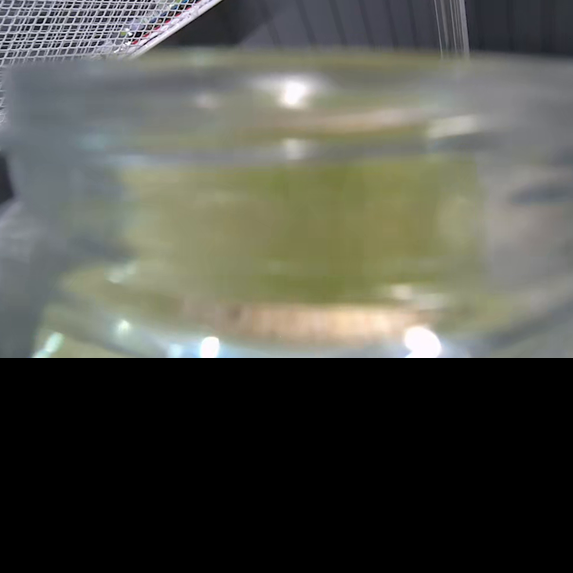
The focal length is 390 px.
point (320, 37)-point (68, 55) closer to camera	Point (68, 55).
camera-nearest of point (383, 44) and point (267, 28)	Point (267, 28).
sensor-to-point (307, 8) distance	54.9 cm.
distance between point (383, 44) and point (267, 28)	24.0 cm.
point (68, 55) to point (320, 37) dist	33.6 cm.
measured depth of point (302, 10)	54.4 cm.
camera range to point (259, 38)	51.3 cm.
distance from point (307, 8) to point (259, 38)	9.1 cm.
